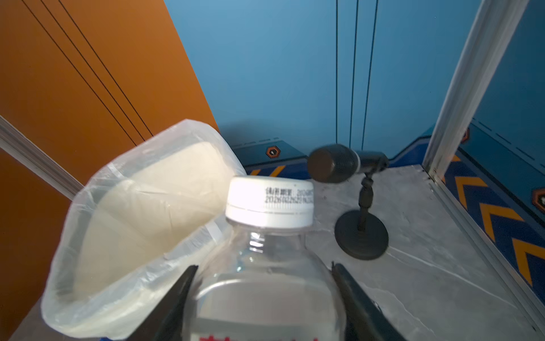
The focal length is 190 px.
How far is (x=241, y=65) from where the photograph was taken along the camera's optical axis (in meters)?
0.434

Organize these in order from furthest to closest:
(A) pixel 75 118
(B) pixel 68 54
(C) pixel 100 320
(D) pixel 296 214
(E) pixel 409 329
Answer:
(A) pixel 75 118, (B) pixel 68 54, (E) pixel 409 329, (C) pixel 100 320, (D) pixel 296 214

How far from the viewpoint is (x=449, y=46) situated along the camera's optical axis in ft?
1.279

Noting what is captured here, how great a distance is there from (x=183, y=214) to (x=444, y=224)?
588 mm

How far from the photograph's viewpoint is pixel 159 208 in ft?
1.319

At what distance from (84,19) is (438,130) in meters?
0.852

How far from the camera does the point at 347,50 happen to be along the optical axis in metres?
0.406

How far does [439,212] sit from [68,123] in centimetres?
100.7

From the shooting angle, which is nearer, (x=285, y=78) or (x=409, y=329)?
(x=409, y=329)

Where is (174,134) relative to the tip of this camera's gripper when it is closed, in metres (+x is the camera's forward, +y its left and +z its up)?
(0.269, 0.171, 0.105)

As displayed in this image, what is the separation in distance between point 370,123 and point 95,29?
2.183 ft

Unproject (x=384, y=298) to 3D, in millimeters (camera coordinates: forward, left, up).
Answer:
(363, -226, -237)

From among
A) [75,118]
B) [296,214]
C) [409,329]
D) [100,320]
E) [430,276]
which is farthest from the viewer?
[75,118]

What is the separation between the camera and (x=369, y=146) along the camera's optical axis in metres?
0.556

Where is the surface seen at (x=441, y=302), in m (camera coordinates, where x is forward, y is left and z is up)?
(0.340, -0.314, -0.229)

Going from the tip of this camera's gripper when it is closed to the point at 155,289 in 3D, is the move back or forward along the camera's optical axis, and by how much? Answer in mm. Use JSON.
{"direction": "forward", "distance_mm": 88}

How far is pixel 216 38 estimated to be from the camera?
15.88 inches

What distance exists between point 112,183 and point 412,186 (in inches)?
27.14

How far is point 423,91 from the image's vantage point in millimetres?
449

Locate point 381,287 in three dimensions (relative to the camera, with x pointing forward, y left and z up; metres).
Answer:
(0.376, -0.228, -0.226)

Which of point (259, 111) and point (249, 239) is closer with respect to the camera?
point (249, 239)

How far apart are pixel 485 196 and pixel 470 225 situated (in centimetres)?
6.9

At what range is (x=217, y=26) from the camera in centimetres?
39.0

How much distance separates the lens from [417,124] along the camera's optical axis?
50.3 cm

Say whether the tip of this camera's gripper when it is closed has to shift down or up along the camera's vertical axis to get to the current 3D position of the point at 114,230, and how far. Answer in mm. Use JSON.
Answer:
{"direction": "down", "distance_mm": 54}

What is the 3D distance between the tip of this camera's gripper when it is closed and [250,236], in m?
0.030

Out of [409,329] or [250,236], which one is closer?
[250,236]
